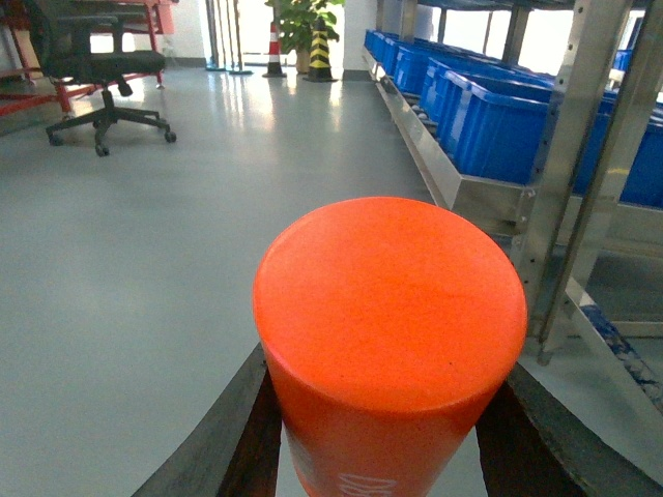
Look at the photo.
Prompt: closest to cam between pixel (576, 99) and pixel (304, 436)? Reply in plain English.
Response: From the camera's viewpoint, the closer of pixel (576, 99) and pixel (304, 436) is pixel (304, 436).

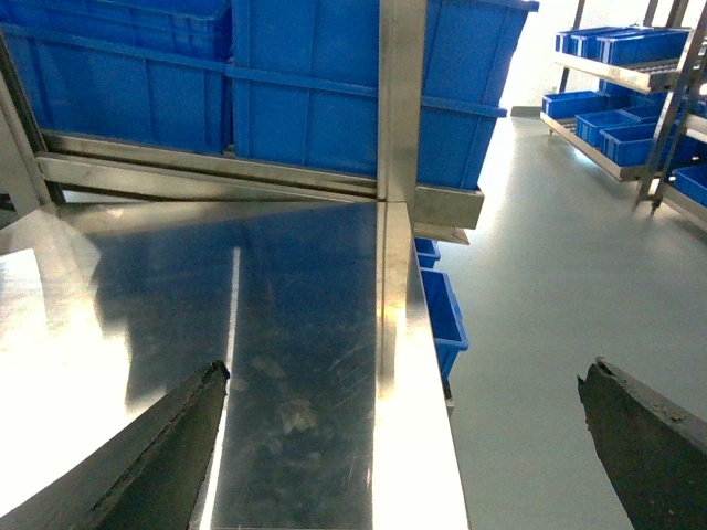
Prompt: closest to cam between pixel (434, 233) and pixel (83, 428)? Reply in plain English.
Response: From the camera's viewpoint, the closer of pixel (434, 233) and pixel (83, 428) is pixel (83, 428).

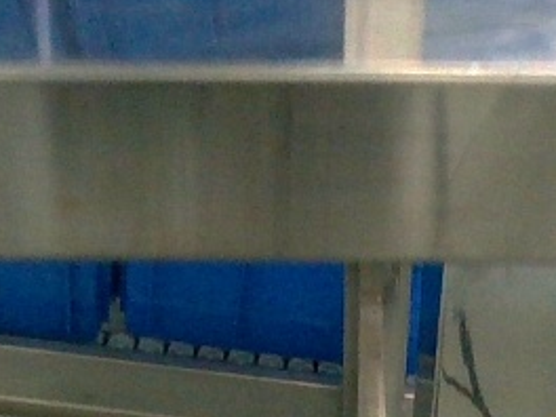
Prompt: closest to cam between pixel (220, 285) and pixel (546, 342)? Reply in plain English.
Response: From the camera's viewpoint, the closer of pixel (220, 285) and pixel (546, 342) is pixel (546, 342).

